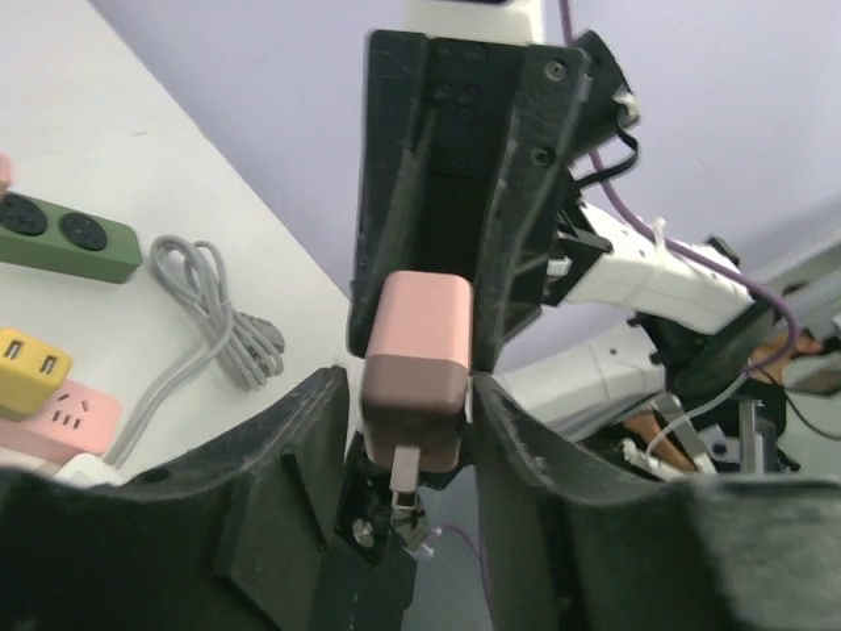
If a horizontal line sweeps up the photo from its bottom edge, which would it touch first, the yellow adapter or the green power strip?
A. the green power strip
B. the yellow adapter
B
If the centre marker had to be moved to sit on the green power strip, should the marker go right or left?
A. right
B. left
B
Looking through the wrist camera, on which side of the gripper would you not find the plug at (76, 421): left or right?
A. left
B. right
B
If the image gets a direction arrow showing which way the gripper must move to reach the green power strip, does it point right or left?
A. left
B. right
A
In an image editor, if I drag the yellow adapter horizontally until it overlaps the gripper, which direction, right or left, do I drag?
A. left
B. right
B
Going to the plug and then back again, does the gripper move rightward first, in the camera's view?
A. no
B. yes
A
